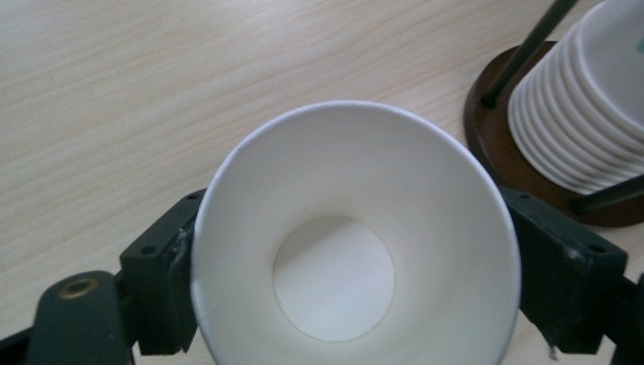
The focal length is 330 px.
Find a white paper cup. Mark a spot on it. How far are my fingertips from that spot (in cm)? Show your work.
Where the fingertips would meet: at (350, 204), depth ≈ 11.4 cm
White paper cup: at (353, 244), depth ≈ 14.5 cm
Ahead = object depth − fingertip depth = 14.5 − 11.4 = 3.1 cm
Right of the fingertips ≈ 0.4 cm
Down from the fingertips ≈ 1.9 cm
Distance = √(ahead² + right² + down²) = √(3.1² + 0.4² + 1.9²) = 3.7 cm
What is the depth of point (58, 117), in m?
0.170
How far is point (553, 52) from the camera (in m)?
0.139
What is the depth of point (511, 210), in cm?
8.0
